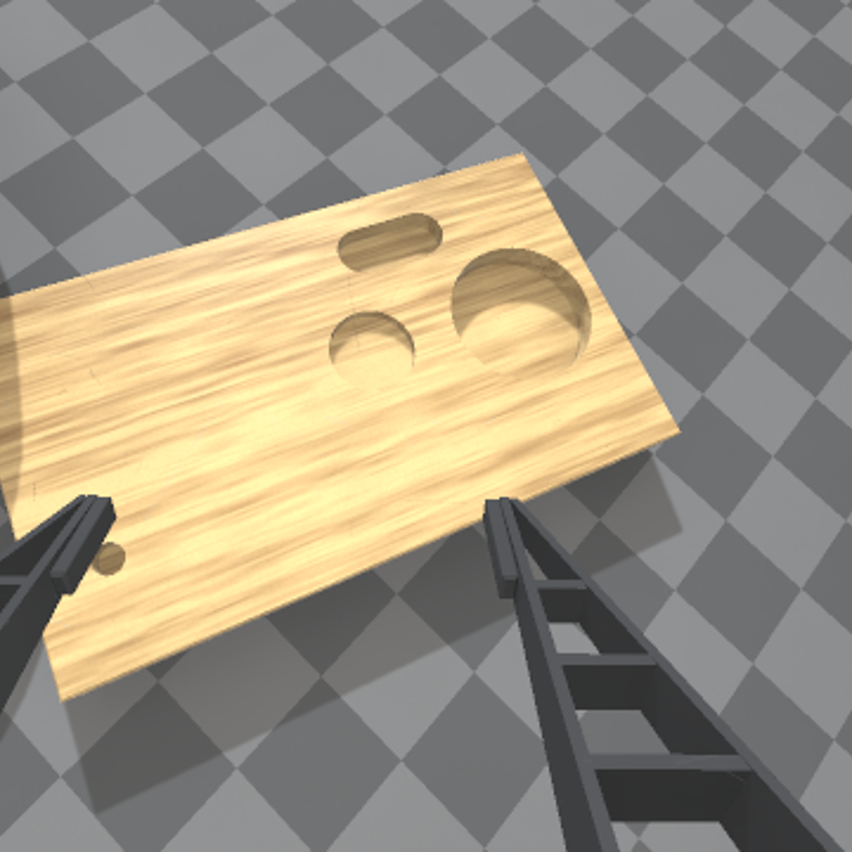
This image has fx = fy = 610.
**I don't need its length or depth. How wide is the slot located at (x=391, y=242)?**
Around 1.3 centimetres.

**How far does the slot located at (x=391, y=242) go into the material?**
Around 0.6 centimetres.

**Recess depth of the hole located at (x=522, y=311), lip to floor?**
Around 0.8 centimetres.

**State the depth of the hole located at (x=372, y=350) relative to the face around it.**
Around 0.3 centimetres.

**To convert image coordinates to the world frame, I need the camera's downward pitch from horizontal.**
Around 69°.

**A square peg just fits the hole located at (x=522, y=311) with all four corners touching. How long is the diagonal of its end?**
Around 3.9 centimetres.

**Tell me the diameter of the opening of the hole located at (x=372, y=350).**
Around 2.2 centimetres.

